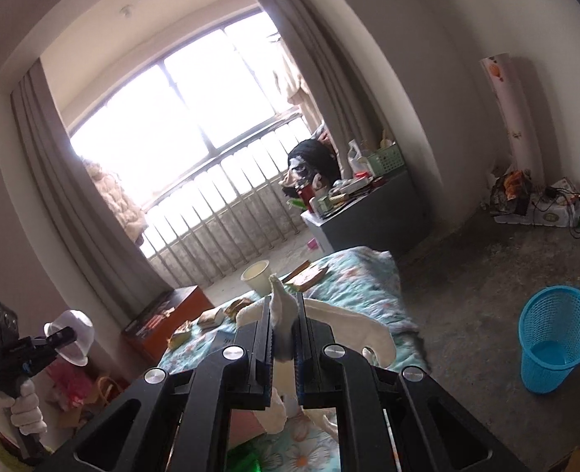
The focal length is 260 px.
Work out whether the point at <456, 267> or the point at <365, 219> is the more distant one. point at <365, 219>
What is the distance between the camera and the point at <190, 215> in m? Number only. 2.38
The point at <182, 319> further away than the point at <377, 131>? No
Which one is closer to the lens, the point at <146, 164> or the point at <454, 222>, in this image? point at <454, 222>
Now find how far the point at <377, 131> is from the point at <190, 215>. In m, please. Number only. 1.86
